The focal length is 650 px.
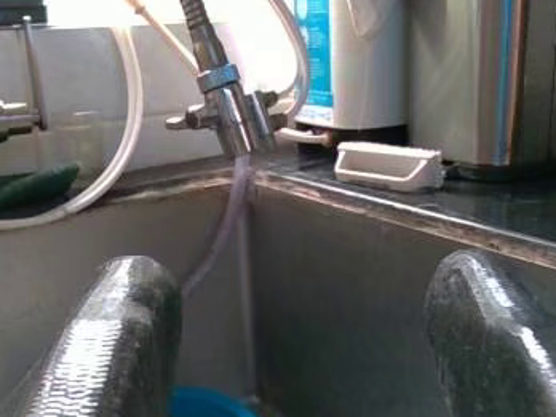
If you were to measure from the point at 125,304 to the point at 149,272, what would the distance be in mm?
14

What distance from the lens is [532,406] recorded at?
0.218 ft

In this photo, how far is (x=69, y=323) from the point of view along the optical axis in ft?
0.245

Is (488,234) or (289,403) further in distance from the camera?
(289,403)

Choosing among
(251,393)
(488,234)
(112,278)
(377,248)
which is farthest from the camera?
(251,393)

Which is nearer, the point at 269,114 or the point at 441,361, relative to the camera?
the point at 441,361

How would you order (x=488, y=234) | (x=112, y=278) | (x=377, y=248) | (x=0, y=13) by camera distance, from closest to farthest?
(x=112, y=278) → (x=488, y=234) → (x=377, y=248) → (x=0, y=13)

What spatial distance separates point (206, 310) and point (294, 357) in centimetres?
8.8

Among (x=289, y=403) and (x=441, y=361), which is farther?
(x=289, y=403)

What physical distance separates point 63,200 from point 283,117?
7.29 inches

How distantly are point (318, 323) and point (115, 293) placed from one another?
40.8cm

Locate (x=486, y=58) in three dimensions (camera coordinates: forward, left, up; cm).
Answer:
(43.0, -13.7, 9.8)

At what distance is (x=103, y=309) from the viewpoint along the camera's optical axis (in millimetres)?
76

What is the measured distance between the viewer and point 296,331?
1.663ft

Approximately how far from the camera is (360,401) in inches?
17.78

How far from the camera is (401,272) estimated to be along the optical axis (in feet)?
1.296

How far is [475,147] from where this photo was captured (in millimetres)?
440

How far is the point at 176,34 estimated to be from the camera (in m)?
0.538

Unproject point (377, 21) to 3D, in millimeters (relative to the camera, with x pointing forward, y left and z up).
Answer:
(480, -73, 136)

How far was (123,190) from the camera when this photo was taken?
1.634 ft

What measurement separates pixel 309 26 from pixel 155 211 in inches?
7.76

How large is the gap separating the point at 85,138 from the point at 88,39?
8.2cm

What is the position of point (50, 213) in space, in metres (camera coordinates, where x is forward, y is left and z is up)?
(0.452, 0.163, -0.004)
